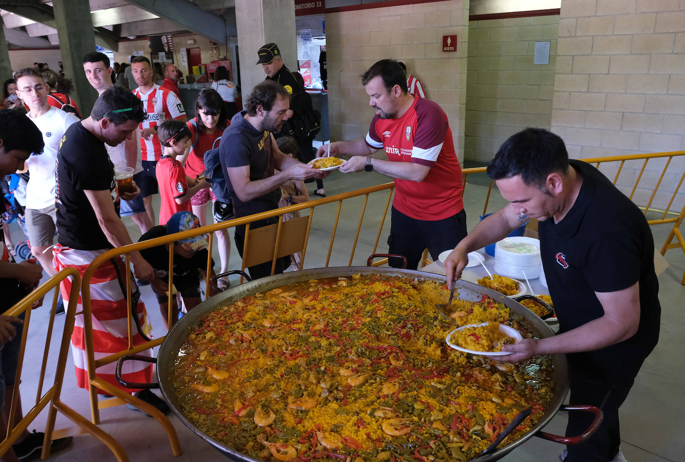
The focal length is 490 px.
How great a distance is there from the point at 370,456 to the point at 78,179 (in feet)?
7.11

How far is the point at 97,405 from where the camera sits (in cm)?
278

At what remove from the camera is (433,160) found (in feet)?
10.7

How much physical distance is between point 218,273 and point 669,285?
4490 mm

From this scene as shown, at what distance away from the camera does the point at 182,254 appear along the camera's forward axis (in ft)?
10.3

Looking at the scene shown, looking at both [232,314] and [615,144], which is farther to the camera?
[615,144]

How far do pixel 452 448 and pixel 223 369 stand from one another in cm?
96

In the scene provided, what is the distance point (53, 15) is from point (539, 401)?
23.0 meters

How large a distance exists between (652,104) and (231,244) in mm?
5683

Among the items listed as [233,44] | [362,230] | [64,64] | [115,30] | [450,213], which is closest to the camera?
[450,213]

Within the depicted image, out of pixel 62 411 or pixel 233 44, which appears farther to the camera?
pixel 233 44

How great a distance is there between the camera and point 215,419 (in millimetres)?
1722

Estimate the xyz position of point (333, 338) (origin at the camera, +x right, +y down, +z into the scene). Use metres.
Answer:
(-0.04, 0.48, 2.20)

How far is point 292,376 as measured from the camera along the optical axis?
195cm

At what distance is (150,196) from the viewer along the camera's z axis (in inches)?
223

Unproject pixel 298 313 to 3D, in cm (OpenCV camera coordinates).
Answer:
(-22, 40, 240)

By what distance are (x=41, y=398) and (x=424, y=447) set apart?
2.10 metres

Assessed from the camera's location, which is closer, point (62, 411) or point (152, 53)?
point (62, 411)

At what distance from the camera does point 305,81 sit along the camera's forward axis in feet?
54.1

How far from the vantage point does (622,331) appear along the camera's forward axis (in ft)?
5.61

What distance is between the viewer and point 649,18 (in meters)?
6.12

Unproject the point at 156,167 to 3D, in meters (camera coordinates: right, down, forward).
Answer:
(-1.68, -0.58, 4.45)

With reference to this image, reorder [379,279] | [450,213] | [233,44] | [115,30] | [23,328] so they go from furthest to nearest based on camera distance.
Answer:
[115,30] > [233,44] > [450,213] > [379,279] > [23,328]
